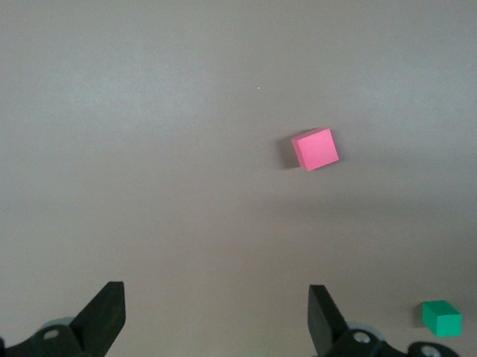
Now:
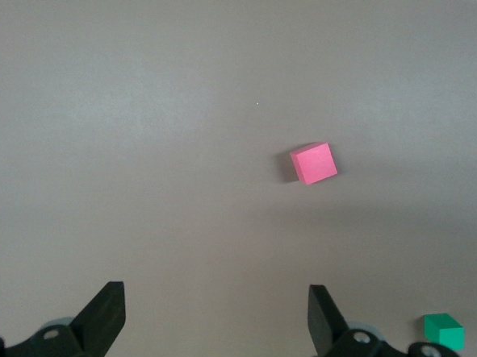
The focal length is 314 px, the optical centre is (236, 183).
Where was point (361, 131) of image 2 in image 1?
[364, 117]
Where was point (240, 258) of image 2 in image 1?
[239, 244]
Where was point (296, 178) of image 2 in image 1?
[297, 164]
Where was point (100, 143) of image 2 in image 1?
[99, 128]
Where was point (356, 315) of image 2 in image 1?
[355, 302]
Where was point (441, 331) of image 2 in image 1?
[438, 318]
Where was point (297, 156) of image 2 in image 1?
[298, 142]
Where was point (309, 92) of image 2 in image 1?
[311, 76]
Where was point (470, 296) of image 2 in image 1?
[468, 284]
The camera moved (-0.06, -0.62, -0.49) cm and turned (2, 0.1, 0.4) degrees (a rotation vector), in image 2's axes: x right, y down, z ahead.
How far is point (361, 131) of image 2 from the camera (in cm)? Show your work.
Match in image 1: (364, 117)
Lens distortion: small
Corrected for the turn = (364, 117) rotated by (-2, -0.1, -0.4) degrees = (362, 128)
Shift in y = 128 - 131 = -3 px, too small to triangulate
Depth by eye: about 60.5 cm
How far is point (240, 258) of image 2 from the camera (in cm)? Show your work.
Match in image 1: (239, 244)
Lens distortion: small
Corrected for the turn = (239, 244) rotated by (-2, -0.1, -0.4) degrees = (239, 255)
Shift in y = 255 - 258 = -3 px, too small to triangulate
Depth by eye: about 64.6 cm
